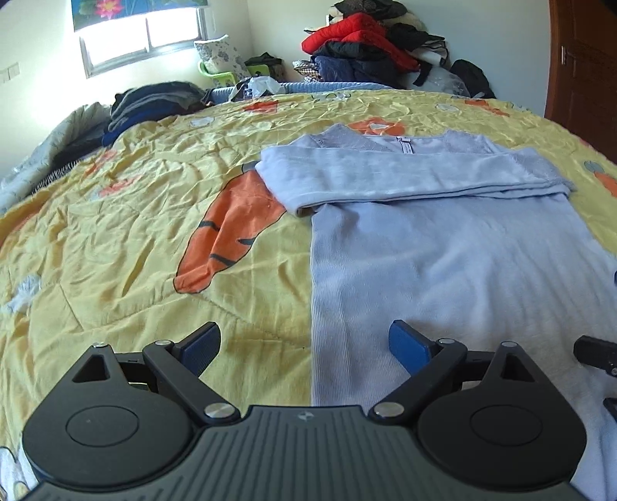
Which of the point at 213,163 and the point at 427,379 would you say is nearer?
the point at 427,379

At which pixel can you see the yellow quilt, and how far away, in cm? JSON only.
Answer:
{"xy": [135, 239], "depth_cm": 25.0}

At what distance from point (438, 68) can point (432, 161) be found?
1644mm

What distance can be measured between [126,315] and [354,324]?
0.160 metres

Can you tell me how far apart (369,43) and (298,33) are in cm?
121.1

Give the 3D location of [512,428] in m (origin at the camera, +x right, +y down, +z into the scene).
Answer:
(0.046, 0.038, 0.042)

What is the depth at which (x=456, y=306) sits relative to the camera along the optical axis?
155 mm

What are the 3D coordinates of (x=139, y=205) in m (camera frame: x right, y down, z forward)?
(-0.199, -0.061, 0.303)

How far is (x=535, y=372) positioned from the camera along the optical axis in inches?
2.41

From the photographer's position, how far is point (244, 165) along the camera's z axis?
340mm

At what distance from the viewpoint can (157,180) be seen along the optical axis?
34.1cm

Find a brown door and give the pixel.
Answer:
[582,62]

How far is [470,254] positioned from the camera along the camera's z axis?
18.6 cm

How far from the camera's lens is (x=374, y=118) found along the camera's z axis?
47.2 cm

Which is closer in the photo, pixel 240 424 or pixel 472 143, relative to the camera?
pixel 240 424

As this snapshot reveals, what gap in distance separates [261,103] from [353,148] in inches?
16.26

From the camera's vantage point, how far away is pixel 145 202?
306mm

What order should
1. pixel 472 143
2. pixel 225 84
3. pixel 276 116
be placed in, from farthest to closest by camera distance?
pixel 225 84 > pixel 276 116 > pixel 472 143

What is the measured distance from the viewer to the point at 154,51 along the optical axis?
5.308ft
